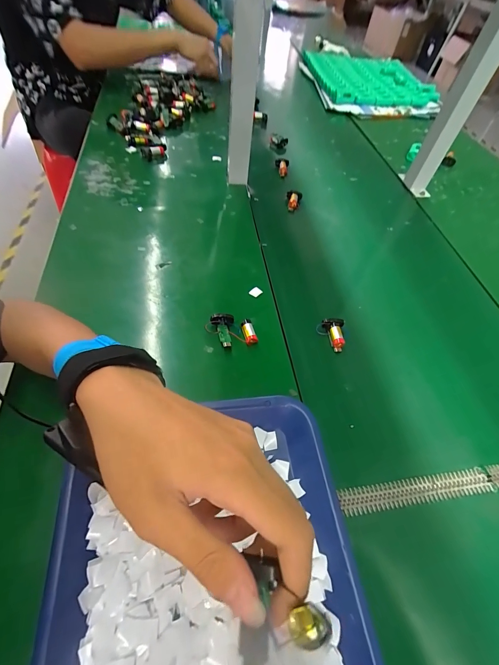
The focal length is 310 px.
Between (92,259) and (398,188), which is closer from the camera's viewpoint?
(92,259)

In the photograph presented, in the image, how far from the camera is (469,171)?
2.721 feet

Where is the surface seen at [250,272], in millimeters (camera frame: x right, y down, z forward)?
(2, -100, 513)

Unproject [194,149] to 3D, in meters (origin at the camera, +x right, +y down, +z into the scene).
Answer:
(-0.136, -0.450, 0.764)

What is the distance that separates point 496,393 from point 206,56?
1.149m

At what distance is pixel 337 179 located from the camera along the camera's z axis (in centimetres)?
76.1

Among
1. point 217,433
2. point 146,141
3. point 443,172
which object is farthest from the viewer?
point 443,172

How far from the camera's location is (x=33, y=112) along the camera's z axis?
2.782 ft

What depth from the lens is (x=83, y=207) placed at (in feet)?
1.787

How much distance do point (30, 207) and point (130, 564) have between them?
2.050 m

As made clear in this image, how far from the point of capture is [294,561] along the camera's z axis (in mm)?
138

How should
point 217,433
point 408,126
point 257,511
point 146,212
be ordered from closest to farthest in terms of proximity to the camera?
point 257,511 < point 217,433 < point 146,212 < point 408,126

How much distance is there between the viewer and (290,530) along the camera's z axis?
0.459ft

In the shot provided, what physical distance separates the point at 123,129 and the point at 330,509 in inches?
33.01

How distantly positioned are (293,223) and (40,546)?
0.635 m

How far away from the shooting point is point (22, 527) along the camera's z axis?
0.984 feet

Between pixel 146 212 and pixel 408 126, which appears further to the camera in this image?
pixel 408 126

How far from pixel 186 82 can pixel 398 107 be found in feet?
2.329

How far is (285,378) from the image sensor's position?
49.3cm

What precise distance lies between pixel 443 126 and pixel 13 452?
2.967 ft

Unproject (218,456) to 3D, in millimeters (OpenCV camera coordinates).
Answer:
(-15, 60, 150)

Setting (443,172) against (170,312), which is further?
(443,172)

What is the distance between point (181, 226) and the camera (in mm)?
562
